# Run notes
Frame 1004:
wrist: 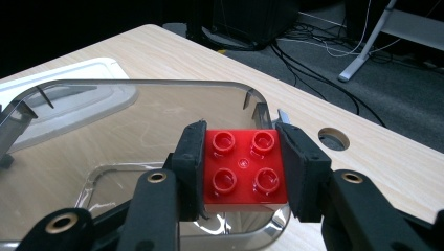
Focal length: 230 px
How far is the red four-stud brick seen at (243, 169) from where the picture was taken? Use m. 0.094
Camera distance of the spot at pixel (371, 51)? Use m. 1.826
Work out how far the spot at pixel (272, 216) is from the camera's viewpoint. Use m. 0.147
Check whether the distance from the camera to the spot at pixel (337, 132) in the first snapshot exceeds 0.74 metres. No
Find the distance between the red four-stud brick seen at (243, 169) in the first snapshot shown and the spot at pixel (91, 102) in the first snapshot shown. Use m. 0.217
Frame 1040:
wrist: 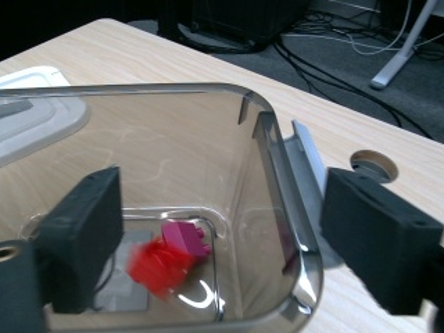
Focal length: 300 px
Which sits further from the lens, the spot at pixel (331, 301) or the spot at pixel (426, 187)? spot at pixel (426, 187)
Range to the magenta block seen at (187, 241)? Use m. 0.235
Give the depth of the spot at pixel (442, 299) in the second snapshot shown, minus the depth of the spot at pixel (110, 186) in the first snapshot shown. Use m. -0.224
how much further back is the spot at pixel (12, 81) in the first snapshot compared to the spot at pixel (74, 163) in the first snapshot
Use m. 0.136
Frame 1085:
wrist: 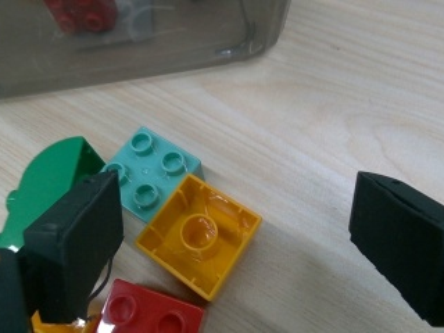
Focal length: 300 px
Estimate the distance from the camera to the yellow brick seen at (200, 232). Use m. 0.106
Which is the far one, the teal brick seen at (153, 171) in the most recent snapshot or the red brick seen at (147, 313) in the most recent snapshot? teal brick
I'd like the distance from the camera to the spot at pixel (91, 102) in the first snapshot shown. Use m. 0.245
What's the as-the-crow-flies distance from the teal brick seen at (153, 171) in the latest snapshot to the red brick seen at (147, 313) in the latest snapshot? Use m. 0.050
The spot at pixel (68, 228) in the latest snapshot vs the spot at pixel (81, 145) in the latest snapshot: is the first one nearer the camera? Yes
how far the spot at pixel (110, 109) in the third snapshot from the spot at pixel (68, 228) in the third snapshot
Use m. 0.106
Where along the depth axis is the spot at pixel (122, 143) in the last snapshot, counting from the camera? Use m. 0.145
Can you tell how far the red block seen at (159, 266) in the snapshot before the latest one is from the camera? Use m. 0.221
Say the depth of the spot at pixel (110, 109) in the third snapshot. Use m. 0.155
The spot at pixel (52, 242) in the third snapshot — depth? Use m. 0.060
